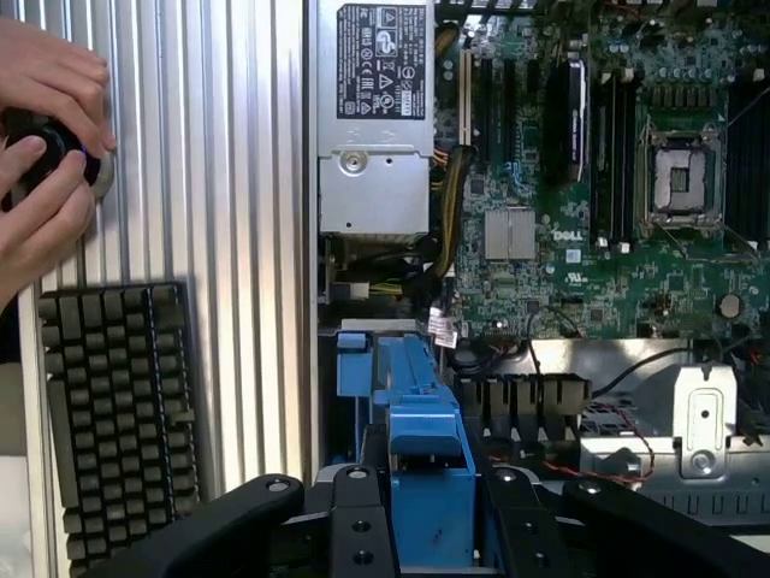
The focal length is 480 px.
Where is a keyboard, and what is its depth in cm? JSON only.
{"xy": [114, 408], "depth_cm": 41.3}
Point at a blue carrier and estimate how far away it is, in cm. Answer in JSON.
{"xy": [421, 444], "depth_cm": 11.7}
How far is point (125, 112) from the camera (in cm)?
43.1
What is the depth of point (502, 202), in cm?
42.1
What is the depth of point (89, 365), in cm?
40.8
